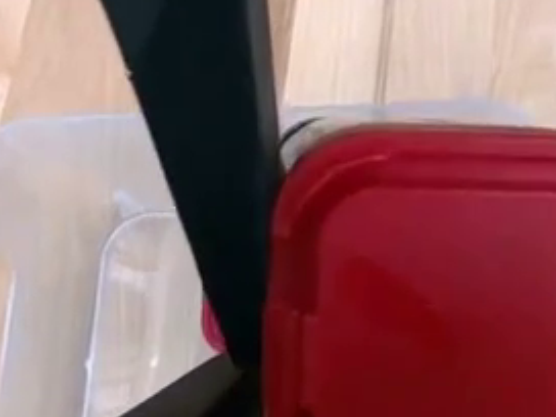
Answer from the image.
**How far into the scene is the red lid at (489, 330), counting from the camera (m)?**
0.063 m.

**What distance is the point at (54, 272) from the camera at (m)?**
0.313 m.

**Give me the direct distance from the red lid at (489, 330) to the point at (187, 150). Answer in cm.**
3.4 cm.

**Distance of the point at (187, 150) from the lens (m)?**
0.065 m.

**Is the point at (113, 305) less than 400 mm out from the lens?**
Yes.

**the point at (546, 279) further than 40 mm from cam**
Yes.

